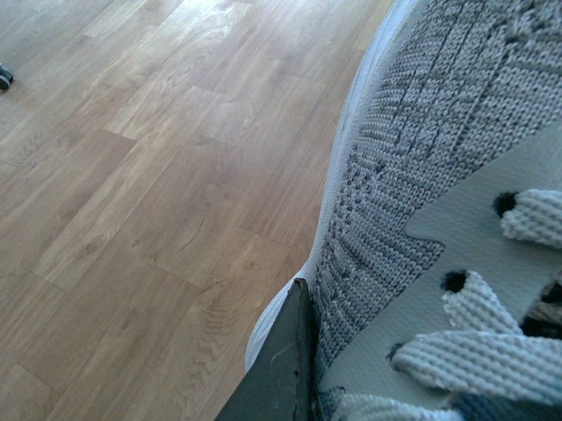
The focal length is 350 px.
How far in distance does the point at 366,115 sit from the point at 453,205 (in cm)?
3.5

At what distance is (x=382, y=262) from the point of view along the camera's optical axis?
6.7cm

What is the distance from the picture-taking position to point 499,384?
5.1cm

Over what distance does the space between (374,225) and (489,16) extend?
0.146 ft

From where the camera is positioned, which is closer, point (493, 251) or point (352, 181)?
point (493, 251)

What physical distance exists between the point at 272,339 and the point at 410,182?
41 mm

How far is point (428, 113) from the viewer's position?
6.8 centimetres

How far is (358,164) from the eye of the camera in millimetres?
81

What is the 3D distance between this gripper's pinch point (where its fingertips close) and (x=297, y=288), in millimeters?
12

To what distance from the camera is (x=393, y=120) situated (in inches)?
2.95

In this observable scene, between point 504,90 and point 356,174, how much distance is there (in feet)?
0.11

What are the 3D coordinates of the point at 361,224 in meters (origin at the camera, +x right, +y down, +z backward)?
(0.017, 0.002, -0.074)

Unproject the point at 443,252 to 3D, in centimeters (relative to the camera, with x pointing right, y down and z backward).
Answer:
(2.8, 0.6, -6.0)

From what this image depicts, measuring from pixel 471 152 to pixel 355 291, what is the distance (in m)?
0.03

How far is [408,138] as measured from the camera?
0.07 metres

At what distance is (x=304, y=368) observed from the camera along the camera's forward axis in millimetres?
65

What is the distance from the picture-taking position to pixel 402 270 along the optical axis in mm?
64

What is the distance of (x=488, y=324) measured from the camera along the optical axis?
0.05m

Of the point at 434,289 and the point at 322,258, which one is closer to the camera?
the point at 434,289

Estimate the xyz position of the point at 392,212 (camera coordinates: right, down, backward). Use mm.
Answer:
(22, 0, -68)

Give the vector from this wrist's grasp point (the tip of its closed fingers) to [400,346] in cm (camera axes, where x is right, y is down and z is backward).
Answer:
(1.2, 0.2, 4.0)
